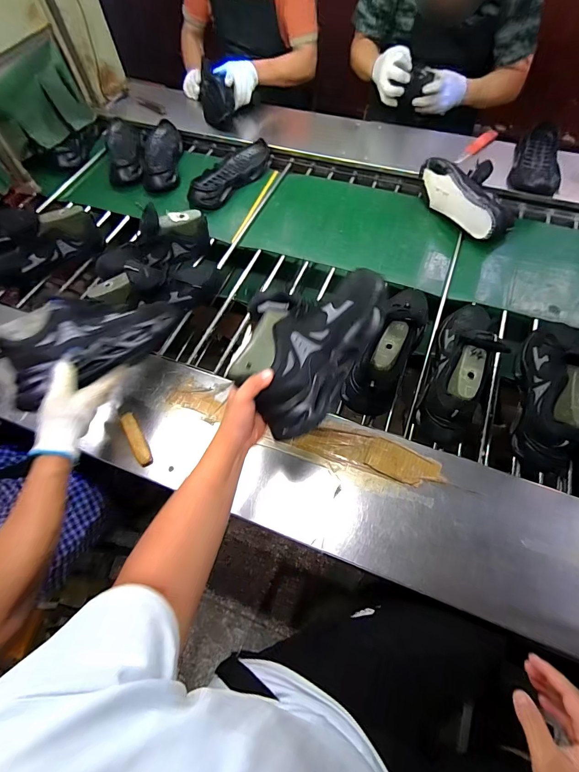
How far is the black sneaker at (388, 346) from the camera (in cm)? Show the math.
Edge pixels: (414, 289), (358, 414)
True span across the line of sight ≈ 25.6 cm
Span in the image = √((414 − 358)² + (414 − 289)²) = 137 px
Focal length ≈ 360 px
Depth = focal length × true span / span in the image = 360 × 25.6 / 137 = 67.3 cm
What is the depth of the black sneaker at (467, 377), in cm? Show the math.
Edge pixels: (485, 308), (419, 439)
True span across the line of sight ≈ 27.9 cm
Span in the image = √((485 − 419)² + (439 − 308)²) = 147 px
Depth = focal length × true span / span in the image = 360 × 27.9 / 147 = 68.3 cm
